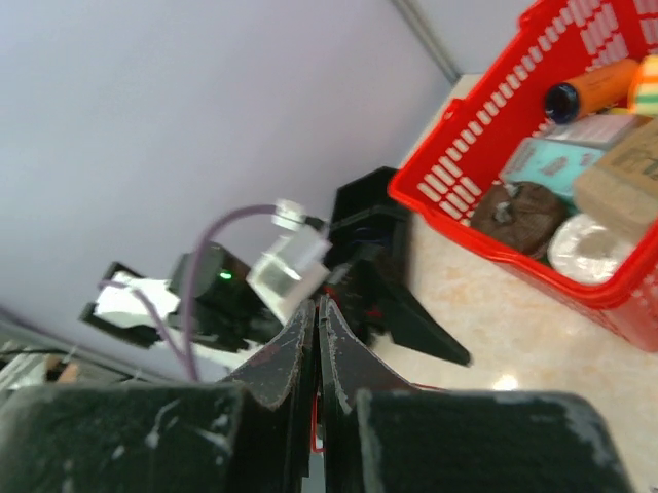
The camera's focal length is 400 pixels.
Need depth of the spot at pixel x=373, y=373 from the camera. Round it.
8 cm
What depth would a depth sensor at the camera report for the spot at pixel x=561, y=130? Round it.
55 cm
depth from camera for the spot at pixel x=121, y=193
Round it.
77 cm
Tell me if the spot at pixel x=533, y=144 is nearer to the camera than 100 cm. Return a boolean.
True
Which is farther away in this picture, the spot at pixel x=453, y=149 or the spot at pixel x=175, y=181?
The spot at pixel x=175, y=181
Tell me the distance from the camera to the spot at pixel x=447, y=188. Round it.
57 cm
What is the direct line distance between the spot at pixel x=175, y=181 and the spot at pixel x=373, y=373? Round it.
81 cm
